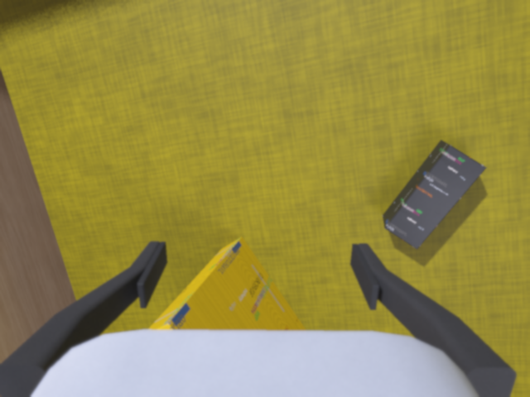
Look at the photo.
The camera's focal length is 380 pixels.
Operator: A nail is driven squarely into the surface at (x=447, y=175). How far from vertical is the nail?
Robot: 0°
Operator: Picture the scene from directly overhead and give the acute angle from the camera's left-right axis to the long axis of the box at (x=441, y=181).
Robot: 59°
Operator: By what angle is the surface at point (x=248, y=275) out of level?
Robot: 90°
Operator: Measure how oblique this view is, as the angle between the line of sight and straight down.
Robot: 21°
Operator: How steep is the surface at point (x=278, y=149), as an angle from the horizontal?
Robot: 0°
